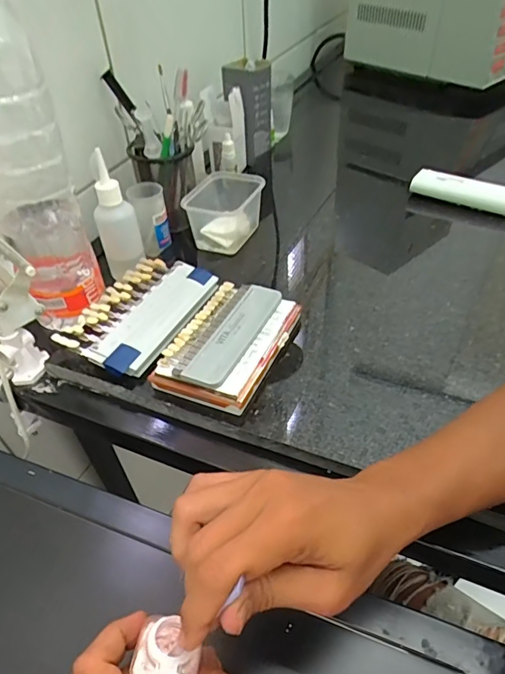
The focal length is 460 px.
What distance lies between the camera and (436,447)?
0.30m

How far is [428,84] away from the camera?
120.3cm

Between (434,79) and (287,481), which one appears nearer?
(287,481)

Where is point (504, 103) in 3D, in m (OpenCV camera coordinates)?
(0.581, -0.514, 1.169)

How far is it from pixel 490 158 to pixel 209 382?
127.7cm

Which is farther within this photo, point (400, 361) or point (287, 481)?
point (400, 361)

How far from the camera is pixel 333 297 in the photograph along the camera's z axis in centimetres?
53.2

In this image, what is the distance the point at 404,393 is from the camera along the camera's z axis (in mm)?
417

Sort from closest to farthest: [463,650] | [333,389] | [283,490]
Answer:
[283,490]
[463,650]
[333,389]

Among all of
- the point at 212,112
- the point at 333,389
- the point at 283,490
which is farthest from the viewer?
the point at 212,112

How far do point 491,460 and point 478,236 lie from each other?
0.43 meters

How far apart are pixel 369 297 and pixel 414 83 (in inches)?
35.43

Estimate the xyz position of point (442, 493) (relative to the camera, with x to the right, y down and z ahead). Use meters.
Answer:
(0.120, 0.099, 0.273)

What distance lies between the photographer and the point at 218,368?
0.41 metres

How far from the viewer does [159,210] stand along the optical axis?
0.63m

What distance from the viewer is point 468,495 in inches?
11.02

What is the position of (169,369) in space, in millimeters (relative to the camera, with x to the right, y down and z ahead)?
(-75, 33, 422)

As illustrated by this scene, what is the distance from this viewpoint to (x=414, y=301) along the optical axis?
0.52 metres

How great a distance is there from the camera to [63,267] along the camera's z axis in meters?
0.50

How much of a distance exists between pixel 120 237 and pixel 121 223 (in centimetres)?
1.6

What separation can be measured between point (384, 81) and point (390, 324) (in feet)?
3.22

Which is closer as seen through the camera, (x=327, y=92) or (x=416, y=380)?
(x=416, y=380)

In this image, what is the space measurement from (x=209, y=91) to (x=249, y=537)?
0.78m
